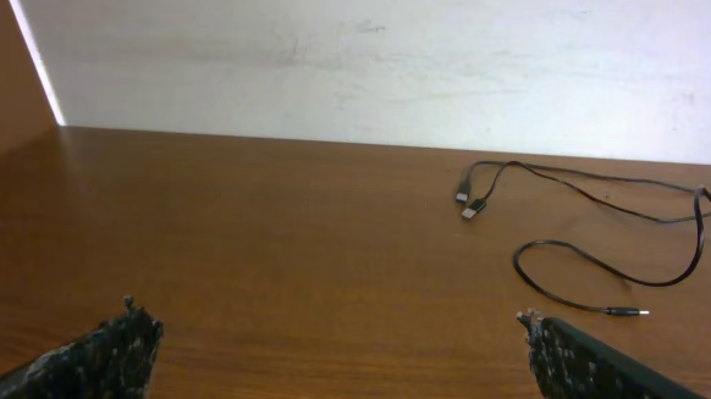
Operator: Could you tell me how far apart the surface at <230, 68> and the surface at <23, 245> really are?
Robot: My estimate is 34.5 cm.
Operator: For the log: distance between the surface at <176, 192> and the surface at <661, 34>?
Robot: I get 64.7 cm.
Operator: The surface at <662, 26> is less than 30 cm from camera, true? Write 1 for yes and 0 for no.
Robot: 0
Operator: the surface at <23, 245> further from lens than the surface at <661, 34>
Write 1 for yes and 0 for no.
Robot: 0
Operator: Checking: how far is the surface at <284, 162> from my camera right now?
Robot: Depth: 55.3 cm.
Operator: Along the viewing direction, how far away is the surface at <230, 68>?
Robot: 58.7 cm, roughly.
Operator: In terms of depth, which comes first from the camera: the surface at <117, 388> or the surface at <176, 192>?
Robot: Looks like the surface at <117, 388>.
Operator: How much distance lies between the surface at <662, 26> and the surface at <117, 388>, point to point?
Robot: Looks like 66.7 cm.
